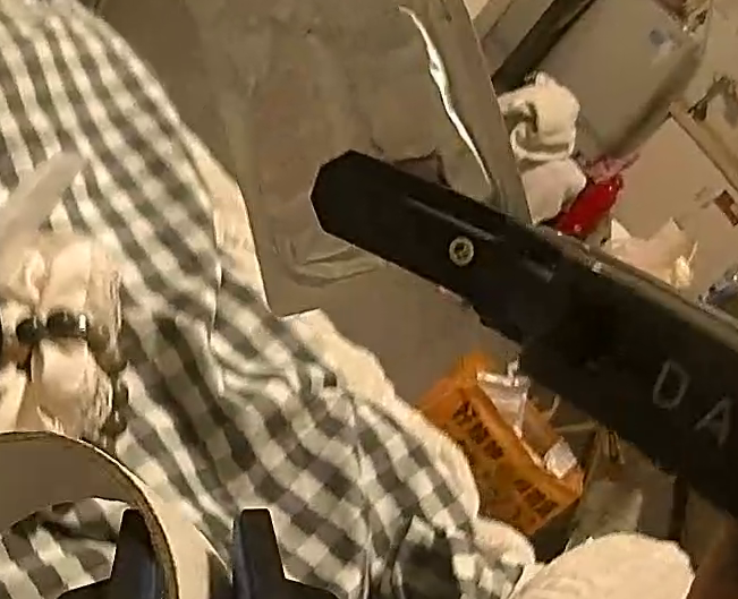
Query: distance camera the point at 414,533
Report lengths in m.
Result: 0.281 metres
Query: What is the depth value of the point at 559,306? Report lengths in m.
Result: 0.099 metres
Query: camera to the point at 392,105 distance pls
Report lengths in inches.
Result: 6.0 inches
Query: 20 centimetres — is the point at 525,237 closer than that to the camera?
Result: Yes
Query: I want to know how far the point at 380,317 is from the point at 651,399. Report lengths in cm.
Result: 166.6 centimetres
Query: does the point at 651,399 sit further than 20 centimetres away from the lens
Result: No
